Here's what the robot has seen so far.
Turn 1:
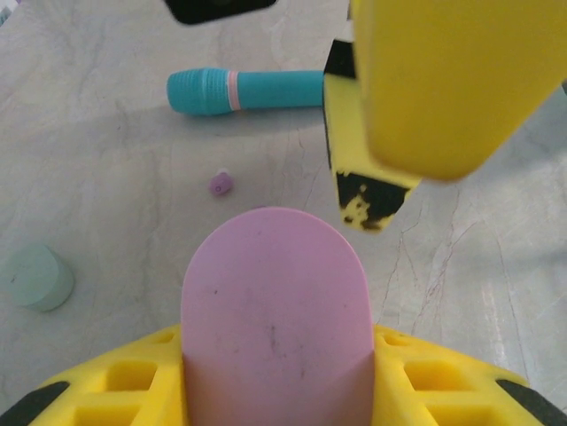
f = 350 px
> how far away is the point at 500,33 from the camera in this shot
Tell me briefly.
Looks like 3.8 cm.
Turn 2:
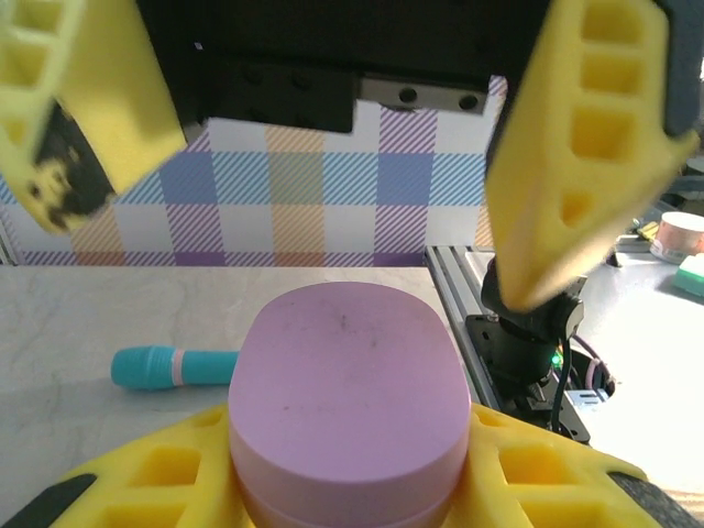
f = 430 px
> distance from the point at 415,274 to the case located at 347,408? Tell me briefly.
62.1 cm or so.
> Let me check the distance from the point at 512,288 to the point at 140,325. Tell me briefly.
Around 55.7 cm, point to point.
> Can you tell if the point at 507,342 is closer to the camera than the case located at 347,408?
no
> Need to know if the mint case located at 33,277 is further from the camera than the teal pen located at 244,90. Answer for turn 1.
no
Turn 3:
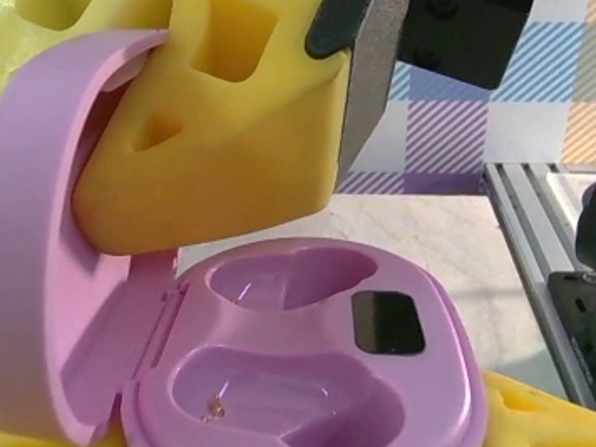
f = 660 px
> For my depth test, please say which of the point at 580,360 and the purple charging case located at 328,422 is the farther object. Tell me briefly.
That's the point at 580,360.
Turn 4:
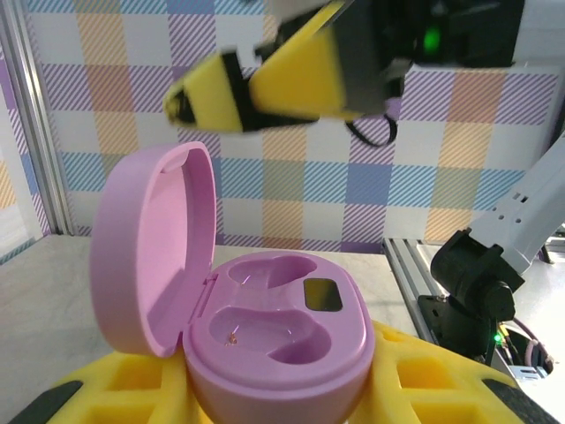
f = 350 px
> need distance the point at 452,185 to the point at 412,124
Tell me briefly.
About 15.2 cm, straight-line.
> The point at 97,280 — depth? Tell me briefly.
Maybe 6.5 cm.
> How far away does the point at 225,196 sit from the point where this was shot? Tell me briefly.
The point at 225,196 sits about 75.5 cm away.
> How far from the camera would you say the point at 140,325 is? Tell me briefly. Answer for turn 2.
Roughly 54.9 cm from the viewpoint.
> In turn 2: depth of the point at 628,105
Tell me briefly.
Depth: 7.3 cm.
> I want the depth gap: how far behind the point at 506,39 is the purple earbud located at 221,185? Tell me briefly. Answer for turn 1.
About 26.3 cm.
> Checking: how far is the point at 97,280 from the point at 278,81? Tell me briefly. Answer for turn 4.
Looks like 11.7 cm.
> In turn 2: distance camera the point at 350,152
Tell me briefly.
The point at 350,152 sits about 68.1 cm away.
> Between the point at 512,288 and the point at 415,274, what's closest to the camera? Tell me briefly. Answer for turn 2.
Looks like the point at 512,288.
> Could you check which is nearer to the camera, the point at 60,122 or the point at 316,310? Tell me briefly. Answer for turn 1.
The point at 316,310 sits closer.
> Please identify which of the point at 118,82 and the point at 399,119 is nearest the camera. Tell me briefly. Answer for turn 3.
The closer one is the point at 118,82.
